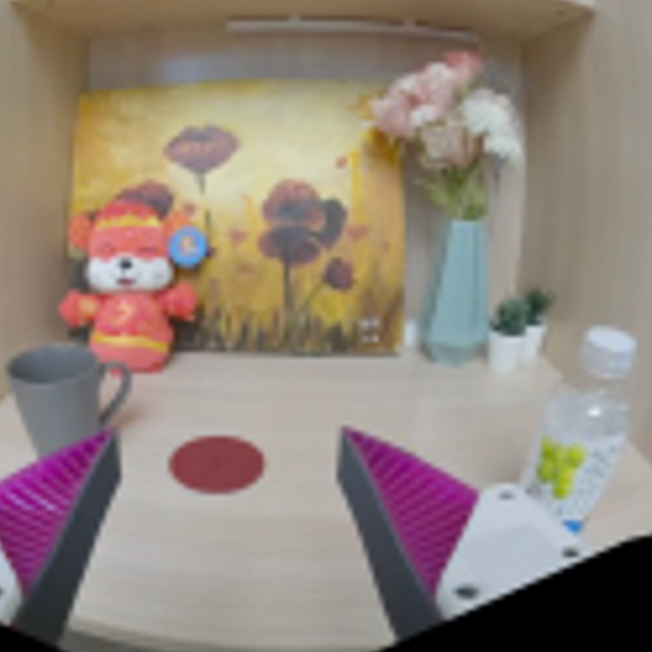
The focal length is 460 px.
How far is the spot at column 44, row 233 from the spot at column 44, row 160? Use mm.
Answer:
105 mm.
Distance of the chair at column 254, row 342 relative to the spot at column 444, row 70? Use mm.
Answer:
Not found.
Find the desk and give the pixel.
Answer:
column 223, row 565
Does the spot at column 155, row 628 lie farther from the camera than the spot at column 55, row 581? (yes/no)
Answer:
Yes.
